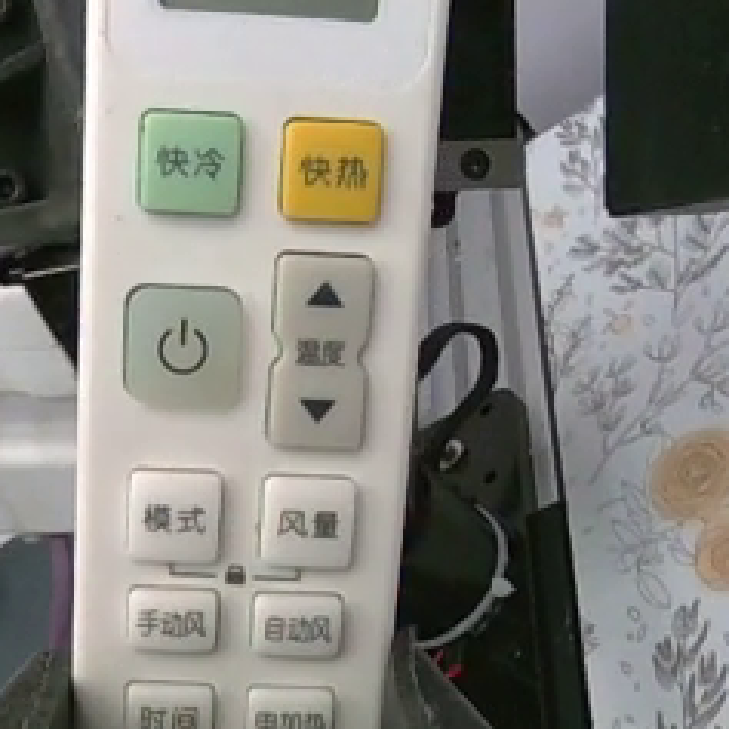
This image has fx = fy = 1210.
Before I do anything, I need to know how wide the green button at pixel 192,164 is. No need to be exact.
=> 0.01 m.
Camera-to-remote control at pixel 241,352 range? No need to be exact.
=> 0.12 m.
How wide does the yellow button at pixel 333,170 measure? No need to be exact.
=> 0.01 m.
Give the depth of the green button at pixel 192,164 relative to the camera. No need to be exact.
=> 0.12 m.
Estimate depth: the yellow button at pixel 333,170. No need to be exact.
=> 0.12 m.
